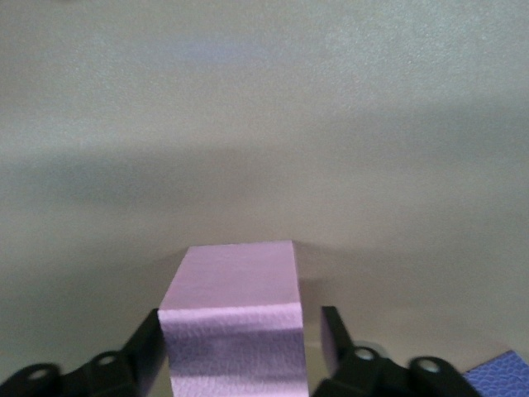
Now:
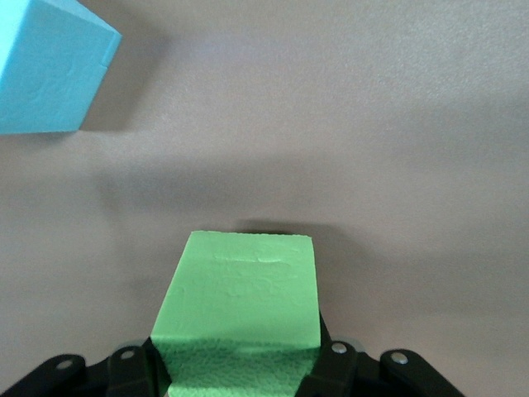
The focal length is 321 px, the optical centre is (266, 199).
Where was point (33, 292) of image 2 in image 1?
out of view
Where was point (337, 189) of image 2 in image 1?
[329, 83]
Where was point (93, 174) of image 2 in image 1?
[36, 55]
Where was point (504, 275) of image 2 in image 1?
[486, 180]
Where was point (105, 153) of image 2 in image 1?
[52, 26]
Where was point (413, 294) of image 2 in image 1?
[400, 202]
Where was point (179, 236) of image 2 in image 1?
[146, 136]
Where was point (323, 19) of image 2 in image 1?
out of view
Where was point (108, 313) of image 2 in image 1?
[55, 235]
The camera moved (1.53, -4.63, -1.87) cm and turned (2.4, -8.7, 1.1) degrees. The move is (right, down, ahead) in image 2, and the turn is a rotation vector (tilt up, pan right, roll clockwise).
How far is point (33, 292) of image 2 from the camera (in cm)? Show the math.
In image 1: out of view, so can't triangulate
Estimated depth ≈ 21.8 cm
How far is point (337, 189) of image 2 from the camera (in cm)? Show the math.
In image 1: (329, 83)
Lens distortion: small
Without the rotation = (329, 83) rotated by (-2.4, 8.7, -1.1) degrees = (378, 92)
Parallax in y = 92 - 189 = -97 px
Pixels from centre = 92 - 199 = -107 px
Depth = (focal length · move down - pixels from centre · move ahead) / parallax = (321 · (-4.63) - (-107) · (-1.87)) / (-97) = (-1486.23 - 200.09) / (-97) = -1686.32 / (-97) = 17.4 cm
